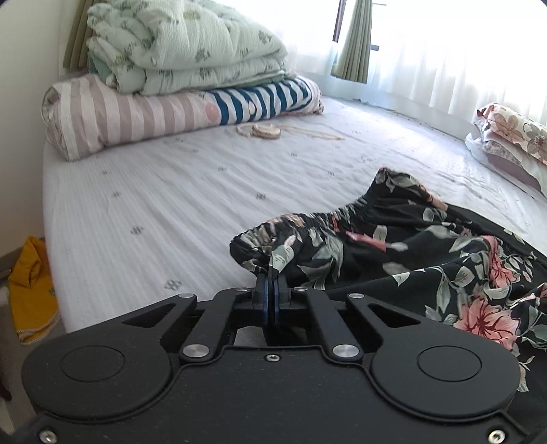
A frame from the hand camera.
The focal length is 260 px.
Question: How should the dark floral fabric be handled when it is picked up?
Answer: Grip a fold gently and lift slowly.

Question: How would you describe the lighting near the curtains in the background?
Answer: Bright, with light coming through.

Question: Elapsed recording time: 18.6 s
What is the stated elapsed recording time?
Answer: 18.6 s

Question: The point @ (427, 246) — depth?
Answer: roughly 21.3 centimeters

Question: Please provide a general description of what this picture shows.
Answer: A black gripper is positioned at a dark floral cloth lying on a pale bed-like surface, with folded bedding and a striped roll behind it and light curtains in the background.

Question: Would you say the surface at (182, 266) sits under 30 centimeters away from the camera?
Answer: yes

